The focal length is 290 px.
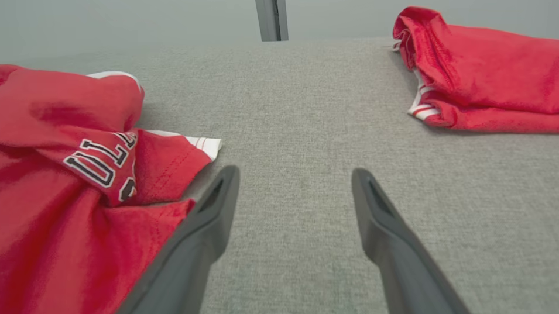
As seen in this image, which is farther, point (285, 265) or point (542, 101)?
point (542, 101)

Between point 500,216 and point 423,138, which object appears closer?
point 500,216

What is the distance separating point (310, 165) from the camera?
19.3 cm

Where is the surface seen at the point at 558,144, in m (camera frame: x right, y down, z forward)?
(0.197, -0.009, 0.186)

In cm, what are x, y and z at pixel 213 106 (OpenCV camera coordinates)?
(-5.7, -4.4, 25.7)

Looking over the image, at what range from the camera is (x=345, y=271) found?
0.14 m

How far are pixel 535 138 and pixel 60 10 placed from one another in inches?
37.02

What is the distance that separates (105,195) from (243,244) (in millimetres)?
76

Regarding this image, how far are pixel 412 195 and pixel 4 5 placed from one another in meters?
1.02

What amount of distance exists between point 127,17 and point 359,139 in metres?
0.71

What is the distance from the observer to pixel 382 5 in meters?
0.59

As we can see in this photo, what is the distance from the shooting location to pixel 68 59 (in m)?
0.43

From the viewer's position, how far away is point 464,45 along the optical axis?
23.4 centimetres

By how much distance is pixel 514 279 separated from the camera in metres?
0.13

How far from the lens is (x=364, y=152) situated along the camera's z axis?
196 millimetres

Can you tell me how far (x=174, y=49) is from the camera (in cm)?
39.7

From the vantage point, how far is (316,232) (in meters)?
0.16

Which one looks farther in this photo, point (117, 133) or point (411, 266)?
point (117, 133)

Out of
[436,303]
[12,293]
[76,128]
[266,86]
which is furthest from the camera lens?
[266,86]

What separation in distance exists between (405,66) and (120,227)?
0.910 ft

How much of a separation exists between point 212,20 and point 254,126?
0.54 metres

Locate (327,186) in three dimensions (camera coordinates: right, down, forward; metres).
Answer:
(0.030, 0.018, 0.179)

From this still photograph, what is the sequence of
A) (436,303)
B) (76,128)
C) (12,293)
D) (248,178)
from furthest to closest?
(248,178)
(76,128)
(12,293)
(436,303)
